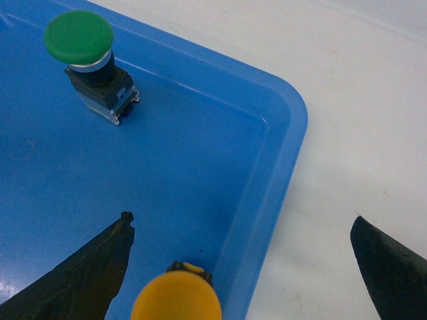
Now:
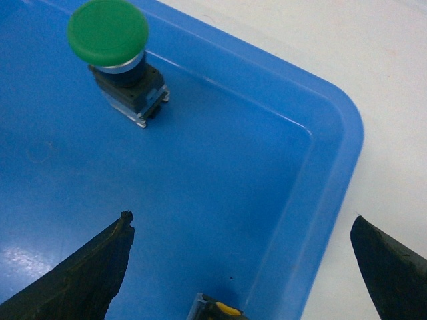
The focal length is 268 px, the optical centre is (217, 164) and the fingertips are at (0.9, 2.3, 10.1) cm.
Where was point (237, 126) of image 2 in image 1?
[201, 120]
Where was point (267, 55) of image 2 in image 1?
[222, 56]
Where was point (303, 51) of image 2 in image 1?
[258, 54]
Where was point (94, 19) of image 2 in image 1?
[67, 26]
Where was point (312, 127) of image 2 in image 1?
[266, 115]
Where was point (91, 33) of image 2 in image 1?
[64, 37]
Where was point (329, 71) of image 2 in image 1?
[281, 70]
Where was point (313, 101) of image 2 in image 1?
[264, 93]
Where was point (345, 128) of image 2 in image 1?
[292, 114]
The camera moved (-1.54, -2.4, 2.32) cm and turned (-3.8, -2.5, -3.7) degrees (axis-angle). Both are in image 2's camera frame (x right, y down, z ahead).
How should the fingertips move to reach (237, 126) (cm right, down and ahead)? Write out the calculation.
Match in image 1: (201, 120)
Lens distortion: small
With the camera's turn undone = (201, 120) rotated by (3.8, 2.5, 3.7) degrees = (216, 101)
Disparity in y = 101 - 126 = -25 px
Pixels from centre = 101 - 164 = -63 px
Depth = (focal length * move down - pixels from centre * move ahead) / disparity = (268 * (-2.4) - (-63) * 2.32) / (-25) = (-643.2 - (-146.16)) / (-25) = -497.04 / (-25) = 19.9 cm
Right of the camera = (x - centre x) * depth / focal length = (237 - 217) * 19.9 / 268 = 1.5 cm
Down from the camera = (y - centre y) * depth / focal length = (126 - 164) * 19.9 / 268 = -2.8 cm
Offset = (right, down, depth) - fingertips = (1.5, -2.8, 19.9) - (0.9, 2.3, 10.1) = (0.6, -5.1, 9.8) cm
Between the fingers? no
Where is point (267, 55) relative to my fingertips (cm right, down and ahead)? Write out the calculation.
Match in image 1: (222, 56)
Lens distortion: small
With the camera's turn undone = (222, 56) rotated by (3.8, 2.5, 3.7) degrees = (242, 35)
Disparity in x = 242 - 267 = -25 px
Pixels from centre = 242 - 217 = 25 px
Depth = (focal length * move right - pixels from centre * move ahead) / disparity = (268 * (-1.54) - 25 * 2.32) / (-25) = (-412.72 - 58) / (-25) = -470.72 / (-25) = 18.8 cm
Right of the camera = (x - centre x) * depth / focal length = (267 - 217) * 18.8 / 268 = 3.5 cm
Down from the camera = (y - centre y) * depth / focal length = (55 - 164) * 18.8 / 268 = -7.6 cm
Offset = (right, down, depth) - fingertips = (3.5, -7.6, 18.8) - (0.9, 2.3, 10.1) = (2.6, -9.9, 8.7) cm
Between the fingers? no
